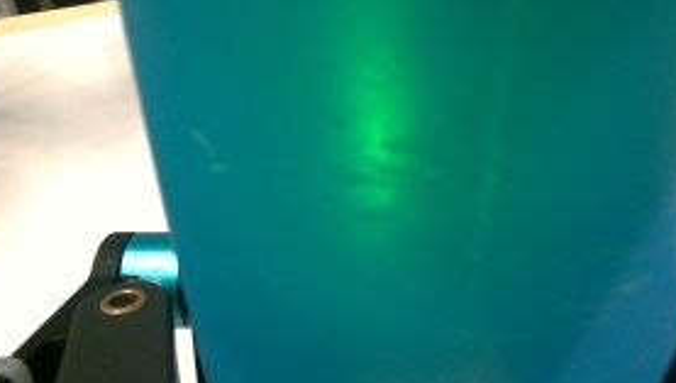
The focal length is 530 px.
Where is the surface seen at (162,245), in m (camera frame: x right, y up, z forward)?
(-0.031, -0.009, 0.093)

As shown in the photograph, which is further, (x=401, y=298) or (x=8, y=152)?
(x=8, y=152)

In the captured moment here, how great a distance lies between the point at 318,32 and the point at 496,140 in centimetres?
1.7

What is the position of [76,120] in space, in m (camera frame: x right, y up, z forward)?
(-0.179, 0.048, 0.356)

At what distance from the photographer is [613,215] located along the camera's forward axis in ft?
0.156

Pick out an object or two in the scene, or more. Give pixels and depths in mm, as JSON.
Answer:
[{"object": "bottle", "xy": [445, 152], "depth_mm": 44}]

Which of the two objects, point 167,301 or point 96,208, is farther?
point 96,208

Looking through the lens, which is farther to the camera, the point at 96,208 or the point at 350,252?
the point at 96,208

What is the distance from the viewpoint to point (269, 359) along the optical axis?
0.060 m

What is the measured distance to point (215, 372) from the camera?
6.7 cm

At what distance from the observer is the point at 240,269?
0.055 m

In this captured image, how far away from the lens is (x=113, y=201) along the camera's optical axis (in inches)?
11.79

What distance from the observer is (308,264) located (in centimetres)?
5.1

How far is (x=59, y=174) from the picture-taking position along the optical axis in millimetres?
315

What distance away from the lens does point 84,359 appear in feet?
0.210

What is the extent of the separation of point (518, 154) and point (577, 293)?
17mm
